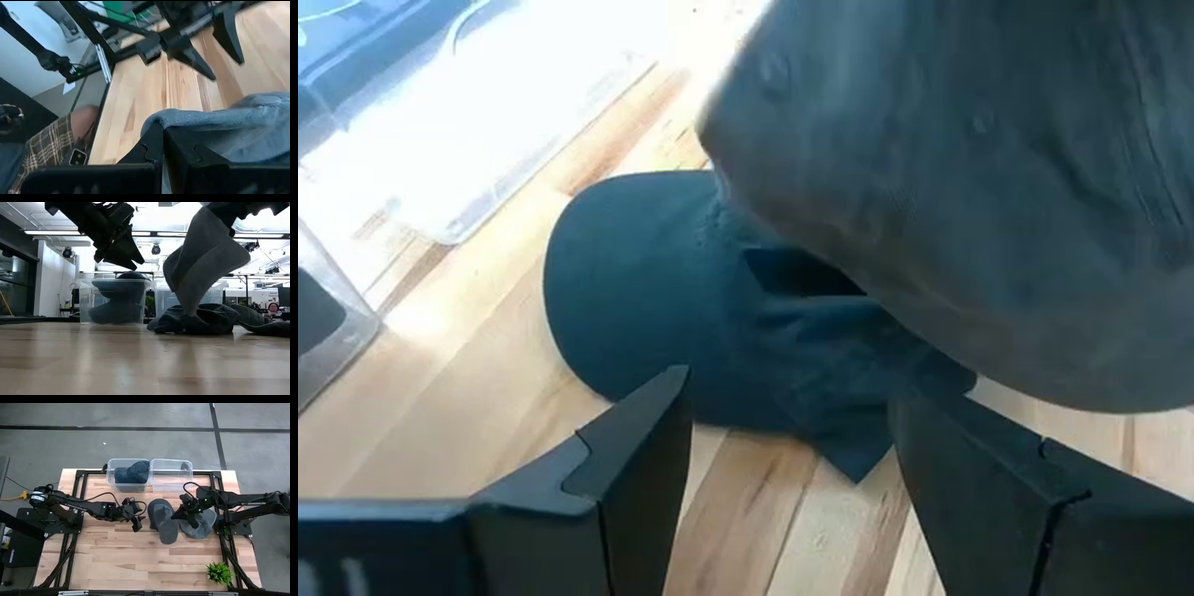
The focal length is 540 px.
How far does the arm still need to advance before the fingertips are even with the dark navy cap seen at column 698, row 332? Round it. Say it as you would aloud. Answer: Twelve centimetres.
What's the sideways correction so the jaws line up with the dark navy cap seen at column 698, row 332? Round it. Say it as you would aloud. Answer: Three centimetres left.
